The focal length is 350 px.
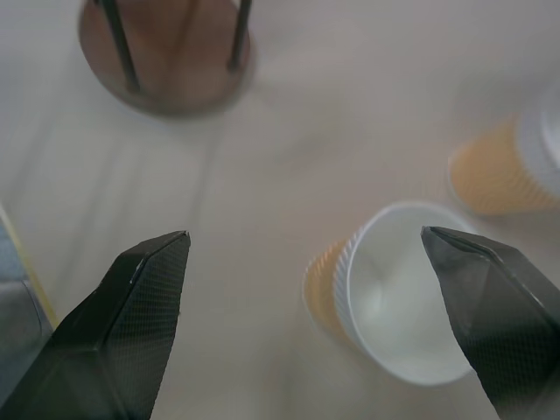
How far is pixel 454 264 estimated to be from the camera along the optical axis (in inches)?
3.38

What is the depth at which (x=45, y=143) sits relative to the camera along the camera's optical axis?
20.6 centimetres

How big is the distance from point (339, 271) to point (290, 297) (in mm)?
77

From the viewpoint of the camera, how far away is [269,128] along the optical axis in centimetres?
24.4

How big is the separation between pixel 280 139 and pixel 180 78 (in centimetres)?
7.9

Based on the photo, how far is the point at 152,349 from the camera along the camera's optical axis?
7.2 cm

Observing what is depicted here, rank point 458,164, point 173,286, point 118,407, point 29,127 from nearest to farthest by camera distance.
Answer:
1. point 118,407
2. point 173,286
3. point 29,127
4. point 458,164

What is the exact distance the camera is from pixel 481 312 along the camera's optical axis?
0.075 metres

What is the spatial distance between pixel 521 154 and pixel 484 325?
17.2 centimetres

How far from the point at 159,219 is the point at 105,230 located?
1.25 inches

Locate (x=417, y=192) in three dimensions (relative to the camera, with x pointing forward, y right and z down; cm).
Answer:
(26.2, 10.9, -1.3)

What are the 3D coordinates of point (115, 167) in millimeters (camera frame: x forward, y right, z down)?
(213, -99, -26)

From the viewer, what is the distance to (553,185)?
0.193 meters

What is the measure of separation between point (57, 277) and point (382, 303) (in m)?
0.194

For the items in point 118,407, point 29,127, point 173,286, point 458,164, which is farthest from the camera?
point 458,164

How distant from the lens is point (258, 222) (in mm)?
230

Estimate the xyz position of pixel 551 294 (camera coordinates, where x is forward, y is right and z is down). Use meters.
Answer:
(0.063, 0.051, 0.016)

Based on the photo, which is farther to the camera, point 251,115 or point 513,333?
point 251,115

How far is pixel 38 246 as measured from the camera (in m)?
0.195

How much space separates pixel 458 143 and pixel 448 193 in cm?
4.8

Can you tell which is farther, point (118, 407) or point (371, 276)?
point (371, 276)

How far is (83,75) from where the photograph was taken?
218 millimetres
